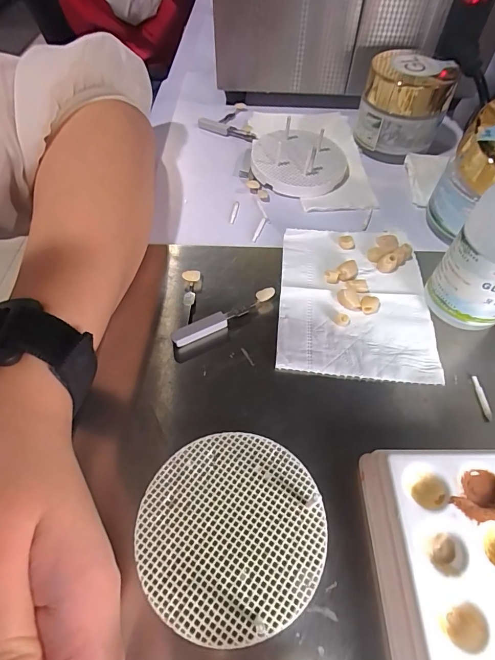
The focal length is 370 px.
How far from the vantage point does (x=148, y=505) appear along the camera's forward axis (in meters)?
0.16

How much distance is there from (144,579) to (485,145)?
0.916ft

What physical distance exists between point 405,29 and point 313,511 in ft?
1.28

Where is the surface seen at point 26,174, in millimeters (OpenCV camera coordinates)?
(-138, -97, 232)

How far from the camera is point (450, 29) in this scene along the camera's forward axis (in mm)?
318

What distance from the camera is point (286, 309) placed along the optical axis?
0.23 meters

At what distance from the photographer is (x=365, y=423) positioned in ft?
0.63

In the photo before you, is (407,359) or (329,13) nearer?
(407,359)

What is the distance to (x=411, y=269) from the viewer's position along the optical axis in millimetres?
250

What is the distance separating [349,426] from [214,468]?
0.07m

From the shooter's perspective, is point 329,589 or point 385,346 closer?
point 329,589

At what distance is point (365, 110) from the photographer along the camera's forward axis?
31.2cm

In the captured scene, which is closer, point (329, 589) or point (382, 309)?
point (329, 589)

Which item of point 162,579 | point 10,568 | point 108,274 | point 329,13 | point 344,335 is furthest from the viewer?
point 329,13

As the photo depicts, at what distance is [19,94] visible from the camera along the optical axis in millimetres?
217

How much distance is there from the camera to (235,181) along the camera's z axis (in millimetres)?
306

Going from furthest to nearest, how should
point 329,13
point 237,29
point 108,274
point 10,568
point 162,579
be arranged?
1. point 329,13
2. point 237,29
3. point 108,274
4. point 162,579
5. point 10,568

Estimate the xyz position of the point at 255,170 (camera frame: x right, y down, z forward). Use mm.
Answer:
(6, -128, 297)

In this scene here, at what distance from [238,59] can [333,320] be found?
0.29m

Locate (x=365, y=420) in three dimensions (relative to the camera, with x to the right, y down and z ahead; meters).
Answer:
(0.061, 0.047, 0.192)

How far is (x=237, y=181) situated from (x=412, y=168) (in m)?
0.14

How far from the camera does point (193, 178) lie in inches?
12.19

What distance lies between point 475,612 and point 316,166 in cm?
28.4
